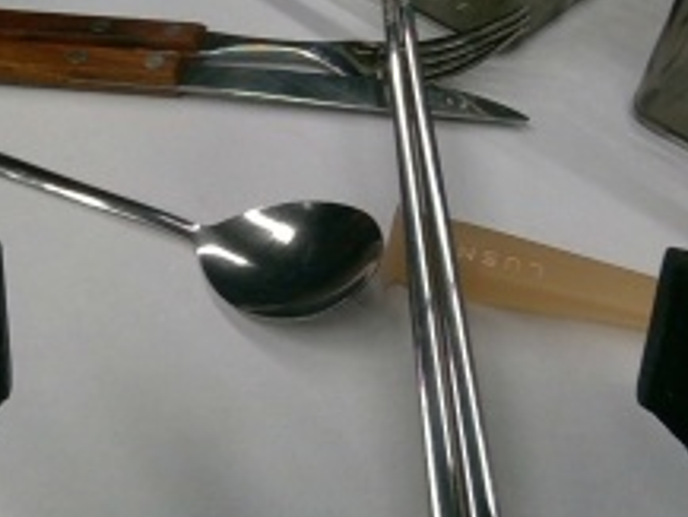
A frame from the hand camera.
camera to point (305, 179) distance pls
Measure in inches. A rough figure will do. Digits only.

8

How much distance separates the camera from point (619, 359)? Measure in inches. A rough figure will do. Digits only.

7

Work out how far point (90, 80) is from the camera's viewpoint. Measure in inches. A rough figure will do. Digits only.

8

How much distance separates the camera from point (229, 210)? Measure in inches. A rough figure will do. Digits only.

7

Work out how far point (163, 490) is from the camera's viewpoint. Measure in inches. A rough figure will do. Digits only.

6

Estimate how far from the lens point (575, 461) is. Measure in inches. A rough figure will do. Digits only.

6

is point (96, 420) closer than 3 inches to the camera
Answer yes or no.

no

